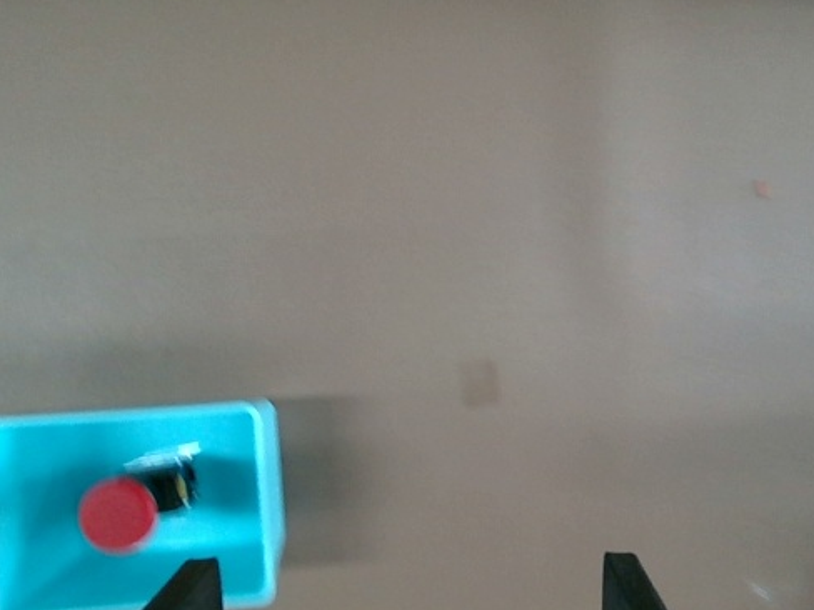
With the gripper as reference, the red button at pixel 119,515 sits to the left.
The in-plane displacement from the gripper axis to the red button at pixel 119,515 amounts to 0.164 meters to the left and 0.050 meters down.
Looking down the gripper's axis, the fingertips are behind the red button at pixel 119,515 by 0.163 meters.
